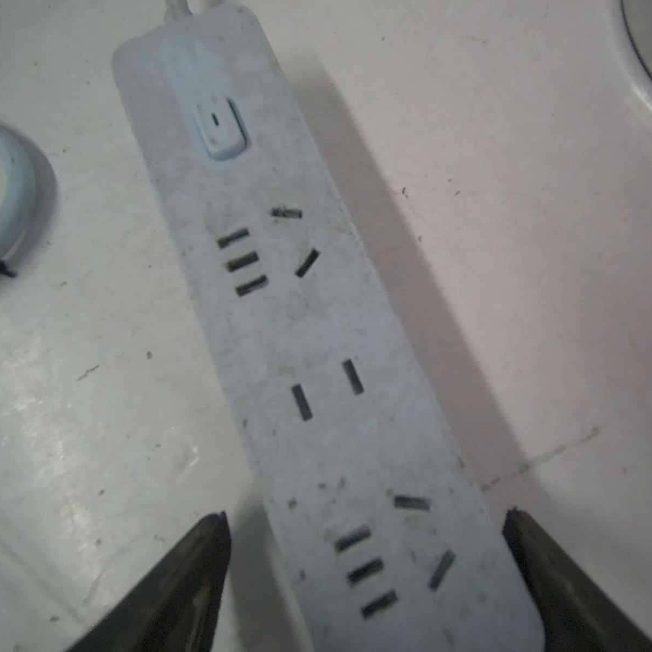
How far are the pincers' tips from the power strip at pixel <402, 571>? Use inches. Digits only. 1.0
